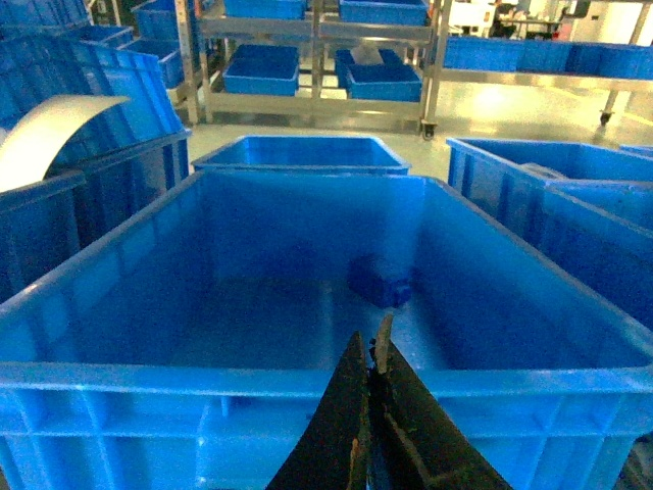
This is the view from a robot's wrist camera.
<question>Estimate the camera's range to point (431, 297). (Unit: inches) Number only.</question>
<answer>20.1</answer>
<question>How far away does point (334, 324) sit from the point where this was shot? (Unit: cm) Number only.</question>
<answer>49.9</answer>
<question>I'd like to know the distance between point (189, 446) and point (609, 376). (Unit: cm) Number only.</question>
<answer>17.7</answer>
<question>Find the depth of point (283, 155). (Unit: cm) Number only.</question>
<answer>96.4</answer>
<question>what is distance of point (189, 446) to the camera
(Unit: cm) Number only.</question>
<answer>17.2</answer>
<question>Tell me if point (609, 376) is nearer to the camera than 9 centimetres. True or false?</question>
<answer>False.</answer>
